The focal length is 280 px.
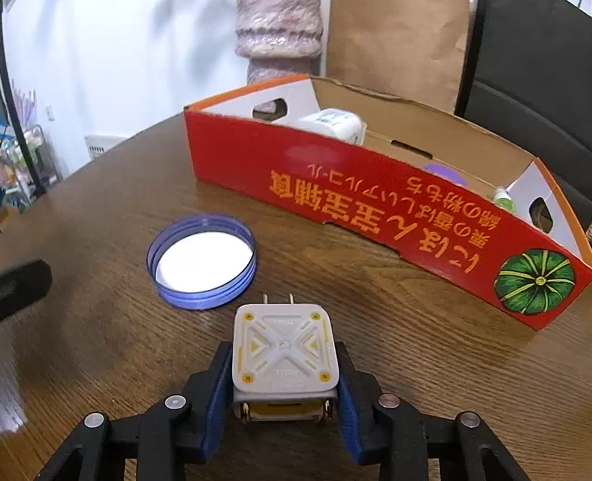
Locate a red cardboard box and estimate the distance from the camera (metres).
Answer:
[378, 202], 0.166 metres

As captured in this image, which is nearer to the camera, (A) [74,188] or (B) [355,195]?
(B) [355,195]

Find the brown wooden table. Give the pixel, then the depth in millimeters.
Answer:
[424,376], 123 millimeters

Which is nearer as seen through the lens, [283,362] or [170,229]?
[283,362]

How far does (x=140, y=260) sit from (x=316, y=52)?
36.4 centimetres

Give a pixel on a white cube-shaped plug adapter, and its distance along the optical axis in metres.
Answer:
(285,358), 0.093 metres

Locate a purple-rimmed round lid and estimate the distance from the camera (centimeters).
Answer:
[202,266], 16.4 centimeters

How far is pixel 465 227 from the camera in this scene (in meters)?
0.142

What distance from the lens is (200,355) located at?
125mm

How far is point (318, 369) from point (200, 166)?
0.199 meters

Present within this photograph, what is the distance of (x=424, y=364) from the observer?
128 millimetres

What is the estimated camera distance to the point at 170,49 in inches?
19.50

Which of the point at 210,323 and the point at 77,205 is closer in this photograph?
the point at 210,323

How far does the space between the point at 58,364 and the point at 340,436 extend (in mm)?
158

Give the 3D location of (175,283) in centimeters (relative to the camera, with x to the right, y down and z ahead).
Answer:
(-7.1, 2.4, 15.3)

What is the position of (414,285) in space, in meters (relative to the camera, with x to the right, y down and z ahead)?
(0.077, 0.027, 0.169)

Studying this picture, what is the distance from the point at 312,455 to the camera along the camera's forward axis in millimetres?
93

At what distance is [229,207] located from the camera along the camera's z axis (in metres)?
0.216

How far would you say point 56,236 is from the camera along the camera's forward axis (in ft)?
0.606

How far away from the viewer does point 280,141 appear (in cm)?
17.4

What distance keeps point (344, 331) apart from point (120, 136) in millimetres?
943
